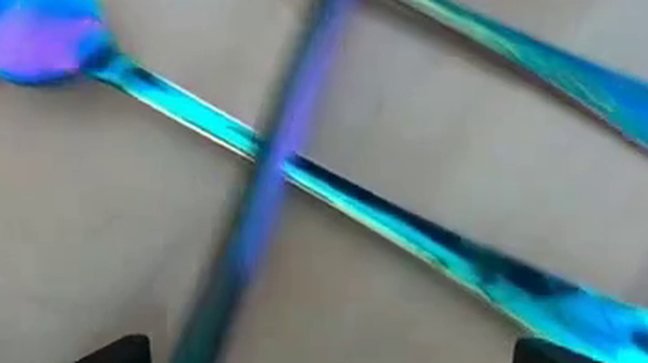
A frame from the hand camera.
If the gripper moved left, as seen from its wrist camera, would that carry it toward the fork at column 35, row 33?
Answer:
Yes.
With x counting up from the image's left edge, would assigning the fork at column 35, row 33's x to the spoon at column 531, row 57 by mistake give an x that is too large or too small?
Answer:
Too small.
In a list sorted by decreasing x-coordinate, would an object exactly at the image centre come before or after the spoon at column 531, row 57?
Answer:
After.
